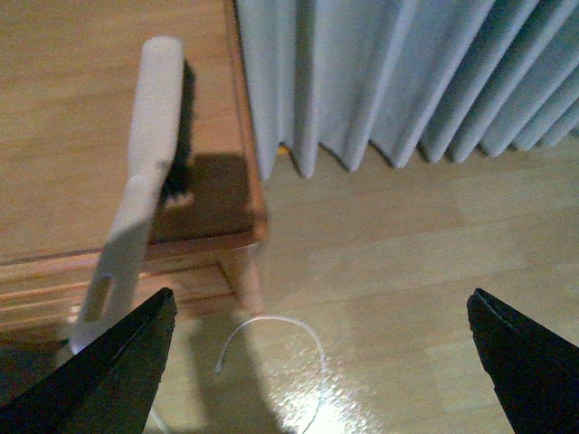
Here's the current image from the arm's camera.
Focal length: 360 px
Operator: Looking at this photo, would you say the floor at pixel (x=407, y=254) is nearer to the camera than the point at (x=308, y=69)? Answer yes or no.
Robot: No.
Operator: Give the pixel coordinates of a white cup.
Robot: I don't see the white cup anywhere in the frame.
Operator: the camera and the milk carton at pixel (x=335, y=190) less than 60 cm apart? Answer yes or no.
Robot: This photo doesn't show any milk carton.
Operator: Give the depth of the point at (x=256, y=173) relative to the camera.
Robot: 36.0 cm, roughly.
